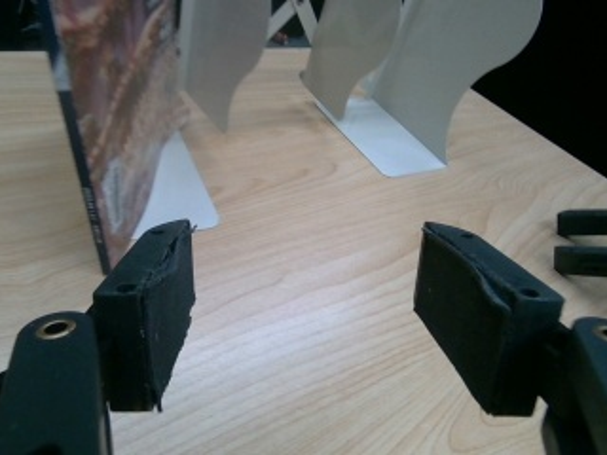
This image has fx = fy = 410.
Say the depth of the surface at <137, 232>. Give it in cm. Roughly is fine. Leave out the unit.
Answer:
26
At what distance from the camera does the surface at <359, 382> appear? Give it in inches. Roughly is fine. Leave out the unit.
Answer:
9
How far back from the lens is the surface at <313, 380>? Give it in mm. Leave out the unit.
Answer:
226
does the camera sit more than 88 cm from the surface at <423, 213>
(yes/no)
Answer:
No.
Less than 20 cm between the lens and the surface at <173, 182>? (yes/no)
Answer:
No.
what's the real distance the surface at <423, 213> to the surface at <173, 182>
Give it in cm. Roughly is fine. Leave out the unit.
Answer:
21
